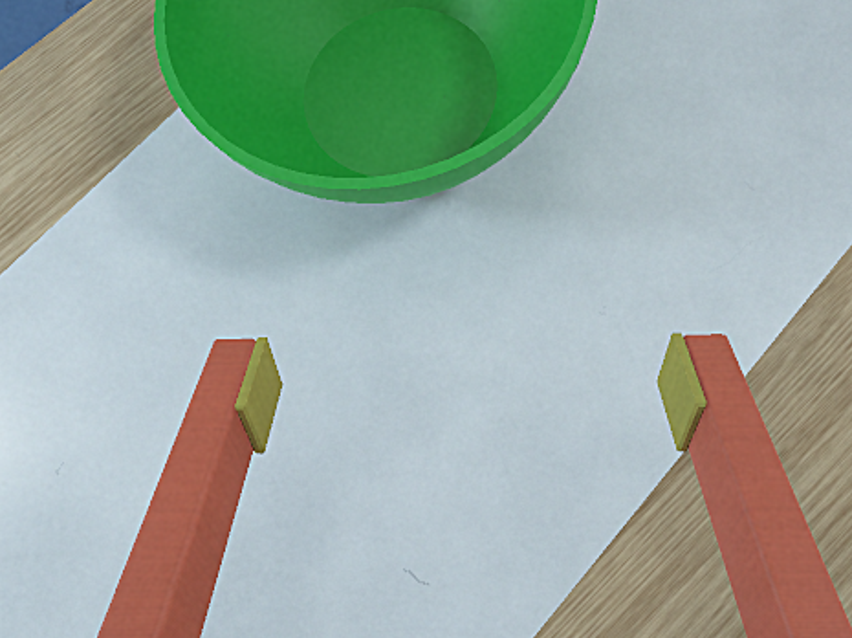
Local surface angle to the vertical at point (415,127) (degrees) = 90
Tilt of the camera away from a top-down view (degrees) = 17
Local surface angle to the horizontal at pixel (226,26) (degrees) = 63
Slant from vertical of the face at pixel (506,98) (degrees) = 40
